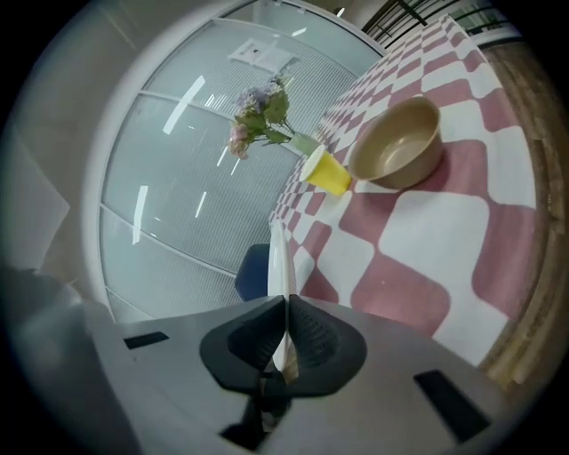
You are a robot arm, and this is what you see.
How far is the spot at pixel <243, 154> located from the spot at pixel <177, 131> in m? About 0.953 m
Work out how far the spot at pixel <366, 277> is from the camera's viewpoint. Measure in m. About 0.134 m
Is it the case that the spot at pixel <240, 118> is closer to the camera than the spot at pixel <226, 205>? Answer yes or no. Yes
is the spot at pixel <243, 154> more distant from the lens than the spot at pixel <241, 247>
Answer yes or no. No
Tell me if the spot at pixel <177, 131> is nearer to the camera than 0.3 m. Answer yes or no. No
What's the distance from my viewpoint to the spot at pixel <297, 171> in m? About 0.795 m
